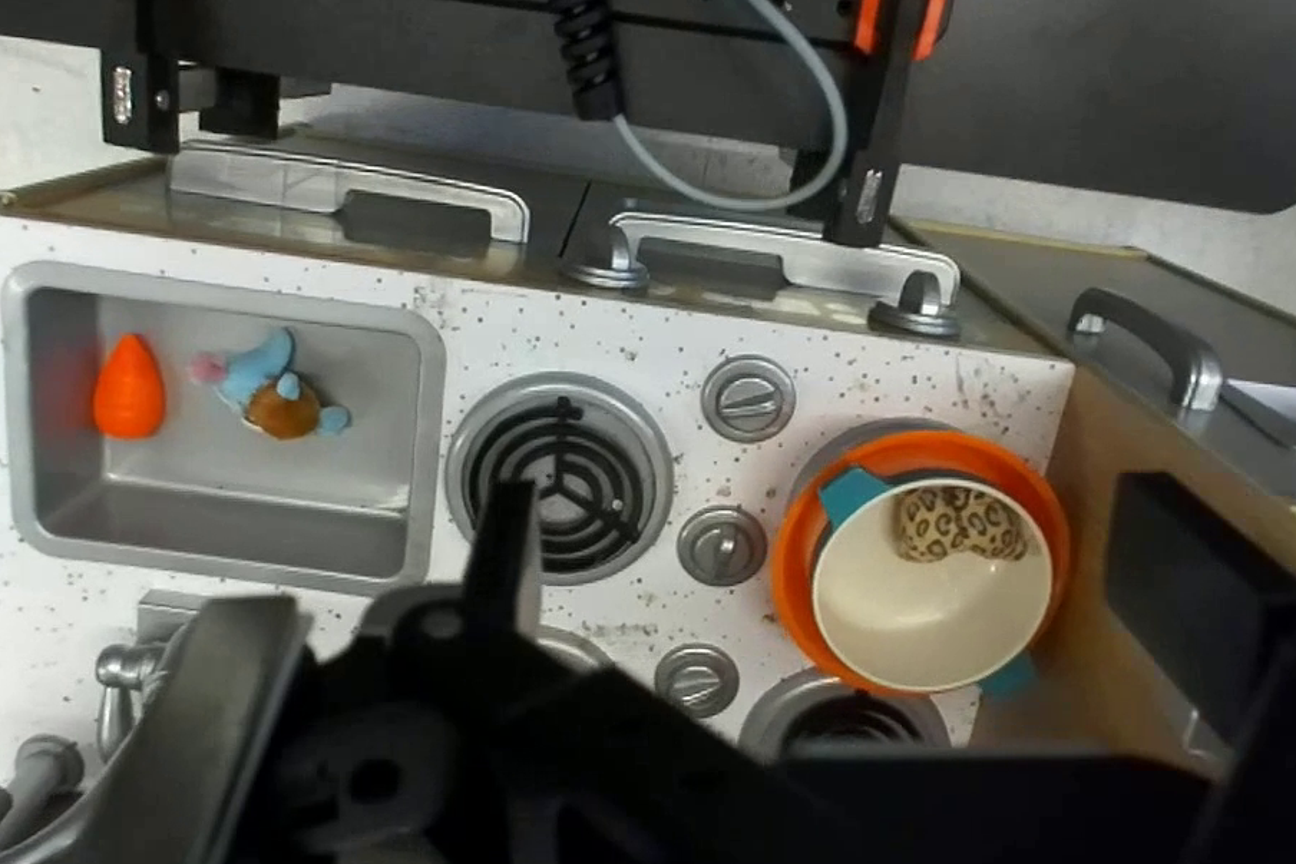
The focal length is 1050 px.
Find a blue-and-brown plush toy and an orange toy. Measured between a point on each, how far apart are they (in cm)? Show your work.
Blue-and-brown plush toy: pixel (270, 393), depth ~ 65.0 cm
Orange toy: pixel (129, 389), depth ~ 67.0 cm
Difference in the image plane ~ 9.6 cm
Depth difference = 67.0 - 65.0 = 2.0 cm
Distance = sqrt(difference in the image plane**2 + depth difference**2) = sqrt(9.6**2 + 2.0**2) = 9.8 cm
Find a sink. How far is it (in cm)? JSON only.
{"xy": [234, 529], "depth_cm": 67.8}
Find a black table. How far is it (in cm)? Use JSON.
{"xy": [736, 49], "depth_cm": 38.8}
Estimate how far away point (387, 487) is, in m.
0.698
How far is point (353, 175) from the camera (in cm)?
69.1
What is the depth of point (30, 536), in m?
0.647
